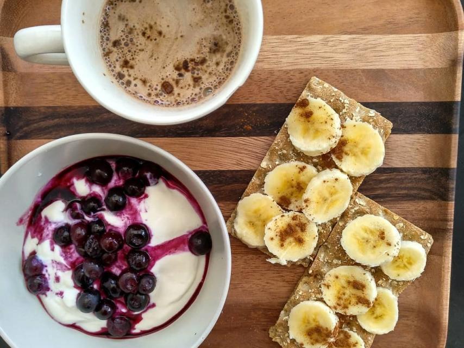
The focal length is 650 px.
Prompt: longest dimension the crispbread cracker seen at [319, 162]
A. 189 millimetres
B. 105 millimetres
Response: B

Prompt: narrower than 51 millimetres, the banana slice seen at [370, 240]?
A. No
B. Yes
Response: B

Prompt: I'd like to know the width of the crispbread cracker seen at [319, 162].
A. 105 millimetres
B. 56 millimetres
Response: B

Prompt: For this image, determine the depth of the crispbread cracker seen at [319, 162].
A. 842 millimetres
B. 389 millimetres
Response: B

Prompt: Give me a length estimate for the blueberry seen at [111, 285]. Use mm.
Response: 15 millimetres

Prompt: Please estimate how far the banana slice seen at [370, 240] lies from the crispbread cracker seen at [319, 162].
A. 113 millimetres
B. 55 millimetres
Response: B

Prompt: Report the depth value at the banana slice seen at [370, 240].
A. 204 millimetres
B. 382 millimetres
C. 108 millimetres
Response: B

